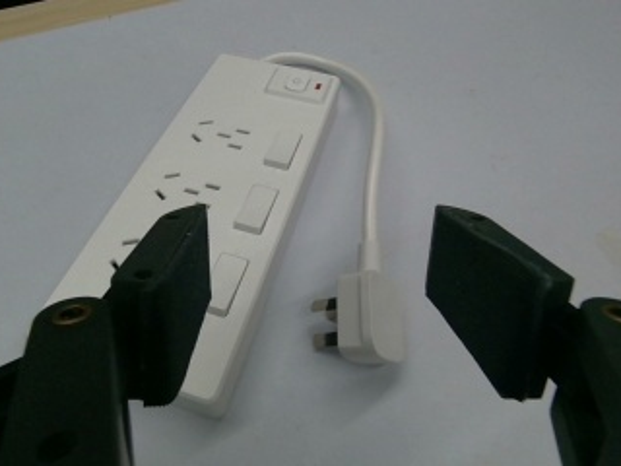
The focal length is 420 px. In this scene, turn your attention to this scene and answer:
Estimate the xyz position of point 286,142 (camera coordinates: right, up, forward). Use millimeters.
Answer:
(-14, 51, 236)

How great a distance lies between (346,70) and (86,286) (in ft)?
0.725

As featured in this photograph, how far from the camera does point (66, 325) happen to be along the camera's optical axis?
0.216 feet

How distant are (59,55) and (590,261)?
386 millimetres

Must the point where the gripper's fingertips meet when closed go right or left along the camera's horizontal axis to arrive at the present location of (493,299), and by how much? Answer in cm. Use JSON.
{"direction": "right", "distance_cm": 3.2}

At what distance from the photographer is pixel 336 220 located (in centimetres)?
23.7

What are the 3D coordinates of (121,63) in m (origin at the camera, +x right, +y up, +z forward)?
(-0.144, 0.129, 0.313)

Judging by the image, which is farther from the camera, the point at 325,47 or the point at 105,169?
the point at 325,47

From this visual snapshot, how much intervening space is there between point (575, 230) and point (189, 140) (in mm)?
223

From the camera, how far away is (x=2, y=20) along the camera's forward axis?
35.4cm

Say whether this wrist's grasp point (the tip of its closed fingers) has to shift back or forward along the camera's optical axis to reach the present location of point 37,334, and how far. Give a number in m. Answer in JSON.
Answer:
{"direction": "back", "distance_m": 0.048}

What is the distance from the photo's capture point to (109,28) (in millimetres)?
339

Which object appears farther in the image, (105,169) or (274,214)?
(105,169)

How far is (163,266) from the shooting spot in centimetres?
7.7

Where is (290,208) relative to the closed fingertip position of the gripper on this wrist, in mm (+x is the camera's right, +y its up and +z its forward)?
(-15, 14, 100)

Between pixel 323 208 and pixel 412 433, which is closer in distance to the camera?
pixel 412 433

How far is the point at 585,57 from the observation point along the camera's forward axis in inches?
13.50

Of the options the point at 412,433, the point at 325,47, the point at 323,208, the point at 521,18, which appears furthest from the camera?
the point at 521,18

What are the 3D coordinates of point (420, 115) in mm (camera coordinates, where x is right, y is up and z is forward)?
(75, 80, 292)

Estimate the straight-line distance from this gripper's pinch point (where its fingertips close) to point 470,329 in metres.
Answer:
0.040

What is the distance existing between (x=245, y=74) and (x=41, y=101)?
0.146m

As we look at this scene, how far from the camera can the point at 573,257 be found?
23.1 cm

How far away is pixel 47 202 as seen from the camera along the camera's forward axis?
234 millimetres

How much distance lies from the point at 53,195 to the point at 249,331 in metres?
0.150

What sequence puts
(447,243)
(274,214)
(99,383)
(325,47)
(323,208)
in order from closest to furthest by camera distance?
(99,383)
(447,243)
(274,214)
(323,208)
(325,47)

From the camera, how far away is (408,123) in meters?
0.287

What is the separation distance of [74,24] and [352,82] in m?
0.239
